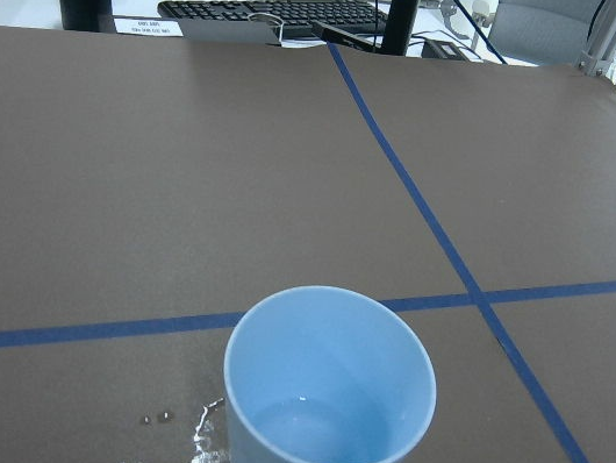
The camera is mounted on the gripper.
Determine whether the surface at (151,365) is located at a distance greater than 600 millimeters from the camera. Yes or no?
=> no
is the camera less than 600 millimeters away from the surface at (101,397)
Yes or no?
=> yes
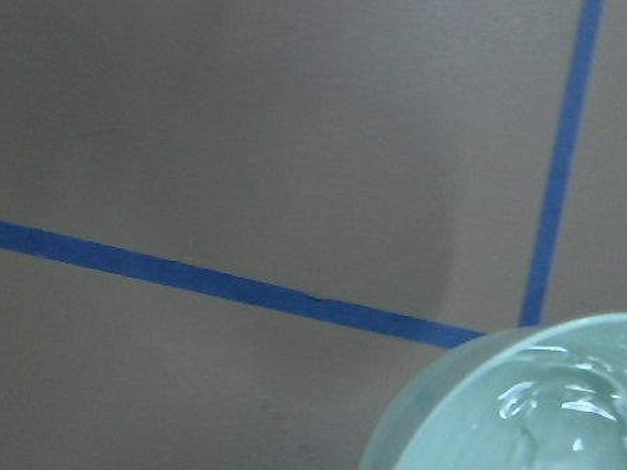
Determine whether the surface at (414,39) is located at a distance greater than 490 millimeters from the camera. Yes or no?
=> no
is the camera less than 200 millimeters away from the surface at (590,247)
Yes or no?
=> no
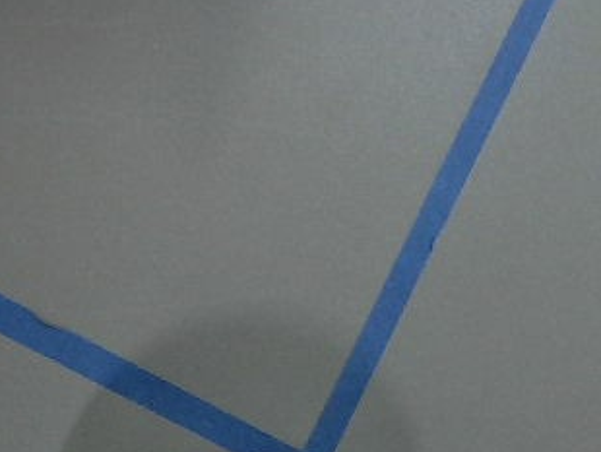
Determine whether the surface at (551,383) is located at a distance greater than 100 millimeters from the camera. Yes or no?
=> yes
is the camera less than 130 millimeters away from the surface at (347,418)
Yes or no?
=> no
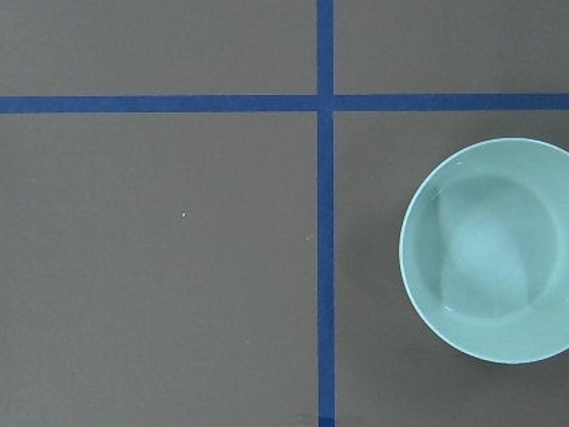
Determine whether the pale green bowl seen at (510,248) is located at a distance greater than 900 millimeters from the camera. Yes or no?
=> no
is the camera less than 200 millimeters away from the surface at (360,293)
Yes or no?
=> no
